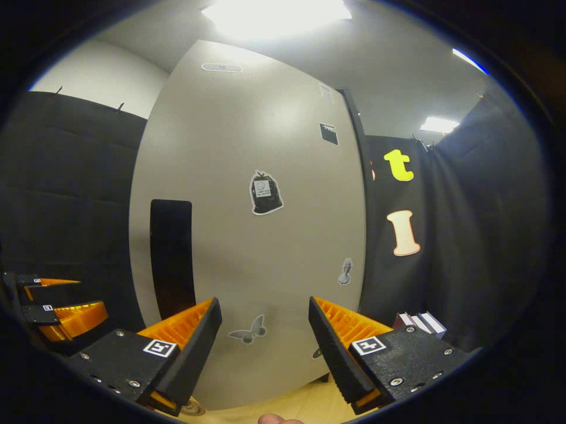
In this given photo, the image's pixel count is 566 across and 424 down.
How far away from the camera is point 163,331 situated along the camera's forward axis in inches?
2.93

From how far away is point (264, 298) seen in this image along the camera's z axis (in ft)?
0.65

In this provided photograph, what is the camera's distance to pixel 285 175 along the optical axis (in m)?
0.23

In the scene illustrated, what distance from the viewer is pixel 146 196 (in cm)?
12.5

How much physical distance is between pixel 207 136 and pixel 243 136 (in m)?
0.04

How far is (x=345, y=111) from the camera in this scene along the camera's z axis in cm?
36.3

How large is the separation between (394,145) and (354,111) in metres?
1.09

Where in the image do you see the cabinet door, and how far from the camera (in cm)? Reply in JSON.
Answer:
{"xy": [250, 235], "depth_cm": 19.5}

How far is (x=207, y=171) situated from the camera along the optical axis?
6.61 inches

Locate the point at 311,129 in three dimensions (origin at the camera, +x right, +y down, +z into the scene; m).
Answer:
(0.049, -0.151, 0.274)

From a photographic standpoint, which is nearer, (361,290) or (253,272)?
(253,272)

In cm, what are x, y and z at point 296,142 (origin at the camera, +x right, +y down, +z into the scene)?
(2.1, -11.0, 24.8)

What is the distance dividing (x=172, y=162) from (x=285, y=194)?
0.441 feet

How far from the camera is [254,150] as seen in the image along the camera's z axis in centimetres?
20.6

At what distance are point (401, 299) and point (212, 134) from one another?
3.537ft

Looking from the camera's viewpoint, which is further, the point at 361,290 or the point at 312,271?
the point at 361,290

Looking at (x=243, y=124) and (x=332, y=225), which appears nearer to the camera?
(x=243, y=124)

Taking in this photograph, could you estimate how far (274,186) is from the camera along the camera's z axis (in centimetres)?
21.8
